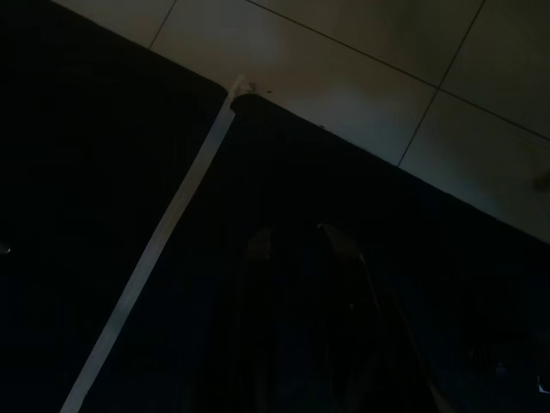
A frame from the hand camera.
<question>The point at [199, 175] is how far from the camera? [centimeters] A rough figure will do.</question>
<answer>69 centimeters.</answer>
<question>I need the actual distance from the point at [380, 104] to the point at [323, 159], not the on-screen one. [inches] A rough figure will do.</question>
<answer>6 inches.</answer>
